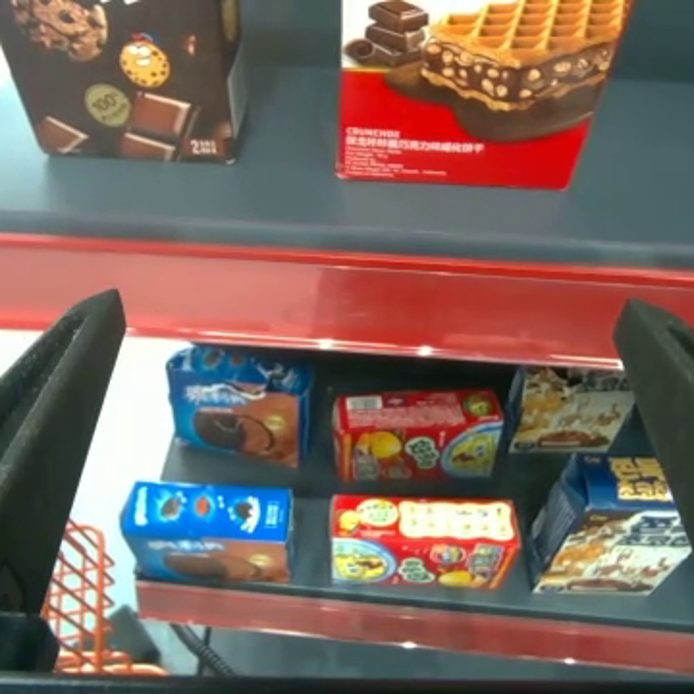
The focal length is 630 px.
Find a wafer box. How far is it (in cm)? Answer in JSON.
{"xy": [475, 76], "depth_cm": 22.0}
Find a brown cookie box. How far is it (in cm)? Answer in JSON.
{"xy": [132, 93], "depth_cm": 24.9}
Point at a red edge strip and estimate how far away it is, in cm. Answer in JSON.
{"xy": [415, 627], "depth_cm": 54.4}
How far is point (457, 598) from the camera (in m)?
0.532
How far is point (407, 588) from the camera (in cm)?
53.7
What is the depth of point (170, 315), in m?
0.257
